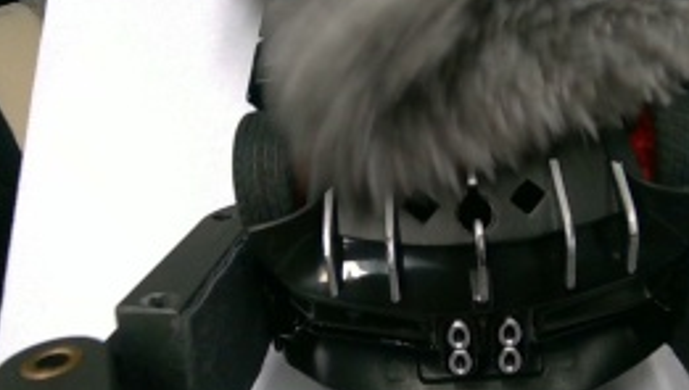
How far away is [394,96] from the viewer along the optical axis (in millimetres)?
64

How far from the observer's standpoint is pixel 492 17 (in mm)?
72

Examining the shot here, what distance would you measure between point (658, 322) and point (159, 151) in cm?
10.7

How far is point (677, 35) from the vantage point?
0.222ft

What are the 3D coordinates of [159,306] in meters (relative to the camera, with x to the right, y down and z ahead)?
(-0.021, 0.013, 0.068)

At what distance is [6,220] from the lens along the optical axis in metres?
0.220

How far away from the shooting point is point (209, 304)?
0.069 metres

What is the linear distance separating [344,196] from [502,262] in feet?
0.071

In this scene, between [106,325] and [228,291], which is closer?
[228,291]

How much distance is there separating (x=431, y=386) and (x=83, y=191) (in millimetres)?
93

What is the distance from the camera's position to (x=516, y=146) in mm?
67

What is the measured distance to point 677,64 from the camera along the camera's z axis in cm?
6.8

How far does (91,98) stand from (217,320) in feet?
0.304

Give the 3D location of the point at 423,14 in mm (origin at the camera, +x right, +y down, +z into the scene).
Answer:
(9, -21, 67)

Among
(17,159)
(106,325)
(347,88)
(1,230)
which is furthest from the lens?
(17,159)

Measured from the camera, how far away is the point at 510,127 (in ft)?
0.221

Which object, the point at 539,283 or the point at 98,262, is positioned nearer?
the point at 539,283

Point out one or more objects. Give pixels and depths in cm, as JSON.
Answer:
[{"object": "black toy car", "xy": [473, 272], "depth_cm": 7.1}]
